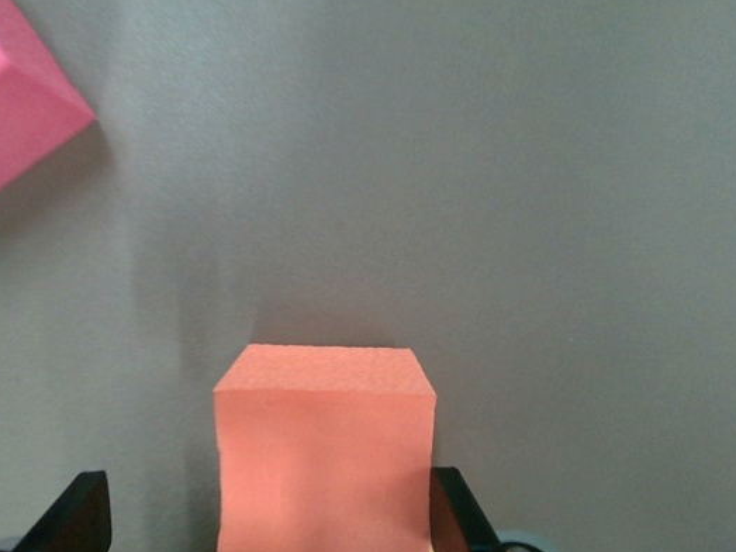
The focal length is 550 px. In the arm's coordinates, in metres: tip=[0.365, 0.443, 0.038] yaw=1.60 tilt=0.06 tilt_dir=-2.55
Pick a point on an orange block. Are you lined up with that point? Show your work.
Orange block: at (325, 428)
Where the gripper would land: (270, 477)
Gap right in the image ≈ 0.017 m
Gap up in the image ≈ 0.023 m
Image right, in the arm's axes = (cos(yaw), sin(yaw)) = (cos(1.60), sin(1.60)) = (-0.029, 1.000)
Image up, in the arm's axes = (-sin(yaw), cos(yaw)) = (-1.000, -0.029)
Move = gap right · image right + gap up · image up = 0.017 · (-0.029, 1.000) + 0.023 · (-1.000, -0.029) = (-0.023, 0.016) m
New position = tip + move = (0.365, 0.443) + (-0.023, 0.016) = (0.342, 0.459) m
Distance to move = √((-0.023)² + 0.016²) = 0.028 m
Lined up (within 0.02 m)? 0.028 ≥ 0.02, so no
